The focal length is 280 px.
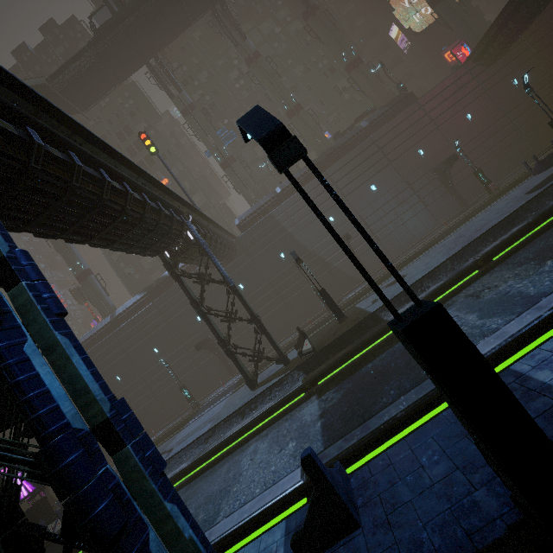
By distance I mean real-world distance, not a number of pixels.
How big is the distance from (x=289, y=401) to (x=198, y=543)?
391 inches

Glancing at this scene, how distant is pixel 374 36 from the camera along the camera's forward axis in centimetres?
4375

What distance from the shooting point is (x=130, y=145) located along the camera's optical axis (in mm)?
42938

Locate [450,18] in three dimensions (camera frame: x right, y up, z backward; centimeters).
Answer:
(2109, 3125, -3350)

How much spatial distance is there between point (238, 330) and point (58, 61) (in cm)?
5515

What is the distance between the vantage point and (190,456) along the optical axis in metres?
15.3

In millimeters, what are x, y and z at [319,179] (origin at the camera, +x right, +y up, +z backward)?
(476, 1083, -3080)

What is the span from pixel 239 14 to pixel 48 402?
58.3m

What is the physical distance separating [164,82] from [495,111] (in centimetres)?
3951

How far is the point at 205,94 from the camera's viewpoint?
41.8 meters

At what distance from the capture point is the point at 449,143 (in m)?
29.2

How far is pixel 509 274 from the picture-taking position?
10992 mm

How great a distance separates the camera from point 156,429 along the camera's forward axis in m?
31.1

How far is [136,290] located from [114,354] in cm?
1270

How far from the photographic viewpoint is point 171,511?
398 cm

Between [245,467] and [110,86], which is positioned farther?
[110,86]

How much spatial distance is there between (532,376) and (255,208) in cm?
2916

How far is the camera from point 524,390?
14.4ft

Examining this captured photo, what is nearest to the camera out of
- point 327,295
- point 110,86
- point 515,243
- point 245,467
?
point 245,467

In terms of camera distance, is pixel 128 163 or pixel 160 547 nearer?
pixel 160 547

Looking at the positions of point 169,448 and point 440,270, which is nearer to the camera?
point 440,270

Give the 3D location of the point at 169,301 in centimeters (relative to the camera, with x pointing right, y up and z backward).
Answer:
(-1204, -288, -3120)

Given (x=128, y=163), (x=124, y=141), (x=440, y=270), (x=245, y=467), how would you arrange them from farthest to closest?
(x=124, y=141) → (x=440, y=270) → (x=128, y=163) → (x=245, y=467)
